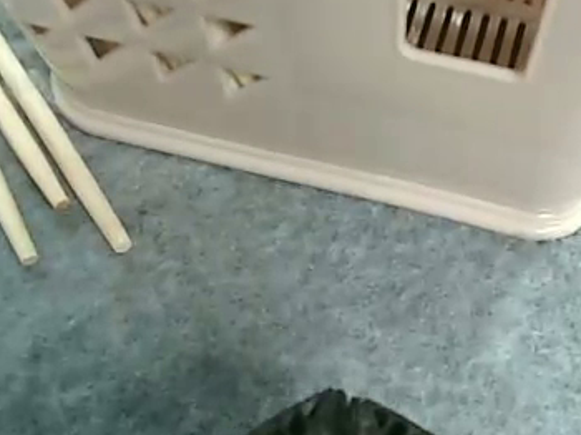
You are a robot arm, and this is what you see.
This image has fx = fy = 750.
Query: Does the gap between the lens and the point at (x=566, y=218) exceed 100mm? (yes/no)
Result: yes
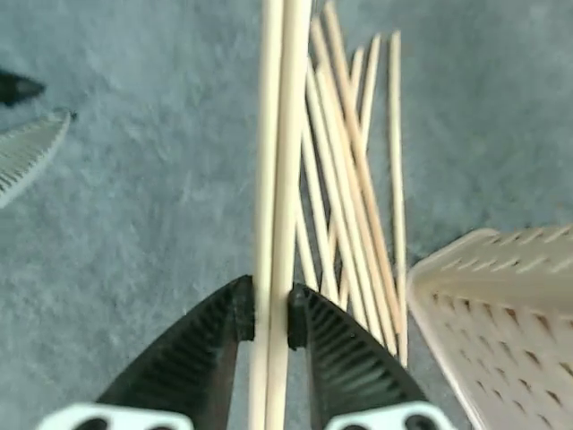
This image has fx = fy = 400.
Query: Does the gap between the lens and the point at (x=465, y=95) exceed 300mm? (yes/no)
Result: no
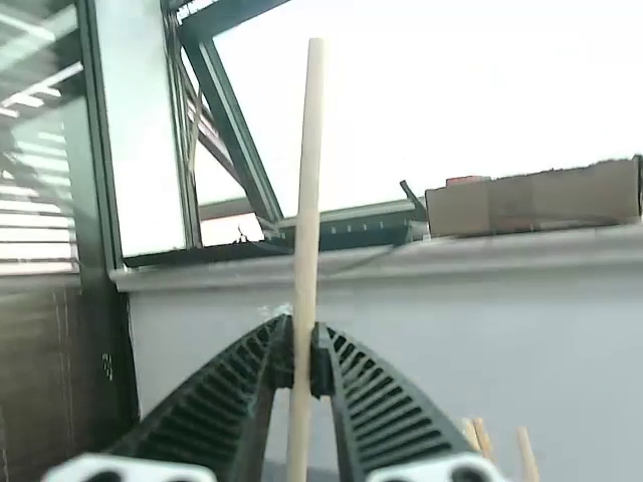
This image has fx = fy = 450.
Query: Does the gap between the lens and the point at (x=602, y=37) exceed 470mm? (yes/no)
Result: yes
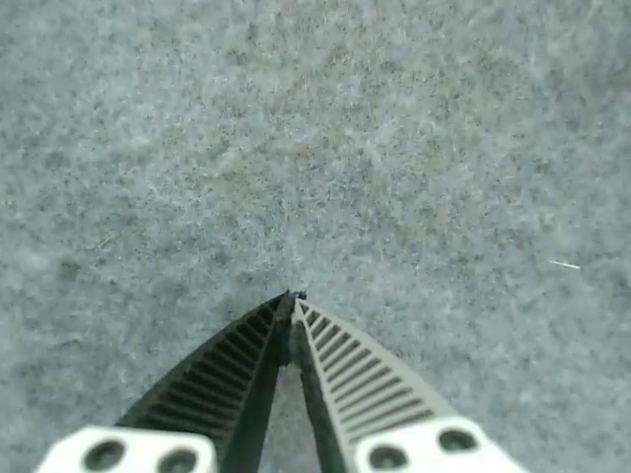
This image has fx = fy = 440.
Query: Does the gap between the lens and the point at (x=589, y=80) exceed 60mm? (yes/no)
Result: yes
